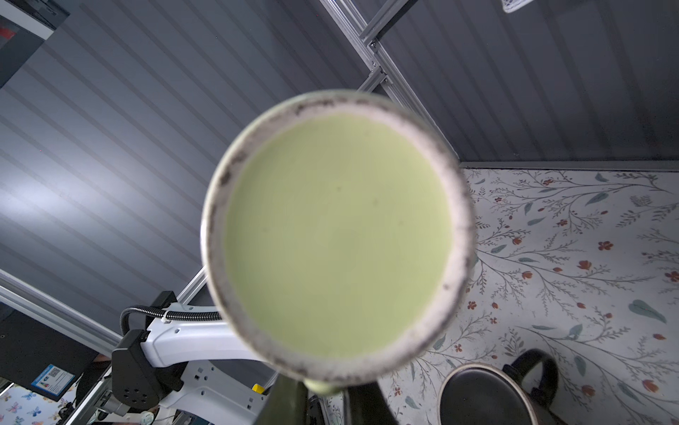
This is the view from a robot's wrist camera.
Query: How far are the spot at <496, 39> and the spot at <539, 163> from each other? [metres] Round it.
Result: 0.29
Query: Is the spot at <539, 163> less than 0.9 metres away from where the picture was taken? True or false?
Result: True
Query: What's the length of the vector from the spot at <335, 392> to the spot at <151, 94>? [metres] Round it.
Result: 0.72
Query: I want to know how far the spot at <496, 39> is from the camera. [metres] Round it.
Result: 0.44
Query: How much more distant from the viewpoint is the spot at <151, 94> than the spot at <584, 351>? [metres] Round it.
Result: 0.25
Query: how far away is the spot at <335, 392> from the camera in this shot
[metres] Round it.
Result: 0.07
